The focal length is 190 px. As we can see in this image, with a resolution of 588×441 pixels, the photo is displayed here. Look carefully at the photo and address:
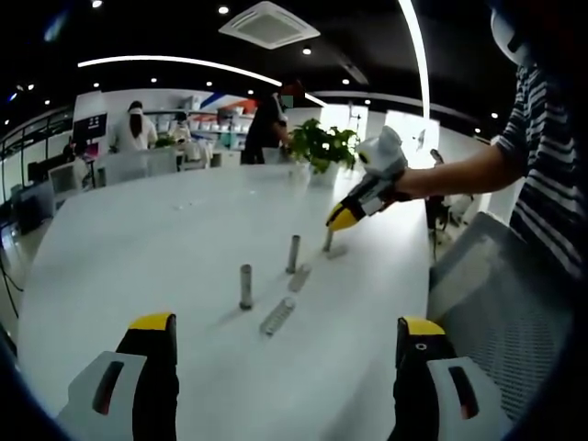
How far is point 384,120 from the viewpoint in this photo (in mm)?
4068

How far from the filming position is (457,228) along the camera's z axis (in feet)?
10.27

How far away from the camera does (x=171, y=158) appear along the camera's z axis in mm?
965

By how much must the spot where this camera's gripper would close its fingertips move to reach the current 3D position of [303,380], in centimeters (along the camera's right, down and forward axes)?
(0.8, 7.9, 1.9)

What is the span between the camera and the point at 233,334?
6.81 inches

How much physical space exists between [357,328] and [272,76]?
554.9 centimetres

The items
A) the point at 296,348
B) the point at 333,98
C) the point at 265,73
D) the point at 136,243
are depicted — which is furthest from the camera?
the point at 333,98

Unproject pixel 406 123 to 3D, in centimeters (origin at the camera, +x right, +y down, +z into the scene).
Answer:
(290.9, -261.7, 371.9)

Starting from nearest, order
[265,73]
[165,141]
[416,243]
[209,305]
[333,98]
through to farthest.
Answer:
[209,305] → [416,243] → [165,141] → [265,73] → [333,98]

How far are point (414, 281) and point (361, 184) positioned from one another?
0.20 meters

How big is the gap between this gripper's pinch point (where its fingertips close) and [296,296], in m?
0.13

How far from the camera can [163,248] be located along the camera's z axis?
288mm

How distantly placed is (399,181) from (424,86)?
3918mm

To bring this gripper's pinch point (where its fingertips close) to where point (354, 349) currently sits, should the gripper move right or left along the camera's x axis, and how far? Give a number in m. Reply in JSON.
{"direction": "right", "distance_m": 0.064}

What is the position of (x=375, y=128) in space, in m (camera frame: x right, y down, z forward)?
(2.227, -2.621, 4.276)

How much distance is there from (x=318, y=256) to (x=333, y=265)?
0.105ft

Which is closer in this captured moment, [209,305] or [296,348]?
[296,348]

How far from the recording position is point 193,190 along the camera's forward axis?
634 millimetres

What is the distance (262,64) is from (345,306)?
497.9 centimetres

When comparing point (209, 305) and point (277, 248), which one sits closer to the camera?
point (209, 305)

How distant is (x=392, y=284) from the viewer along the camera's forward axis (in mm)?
277

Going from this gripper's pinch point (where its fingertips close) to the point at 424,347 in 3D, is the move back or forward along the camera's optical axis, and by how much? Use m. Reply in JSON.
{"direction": "back", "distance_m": 0.055}

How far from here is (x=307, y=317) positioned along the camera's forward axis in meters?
0.21

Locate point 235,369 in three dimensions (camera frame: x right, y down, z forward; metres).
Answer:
(-0.050, 0.128, 0.136)

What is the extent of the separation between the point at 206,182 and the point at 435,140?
508.9 cm

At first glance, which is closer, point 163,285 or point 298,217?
point 163,285

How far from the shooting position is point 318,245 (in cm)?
37.2
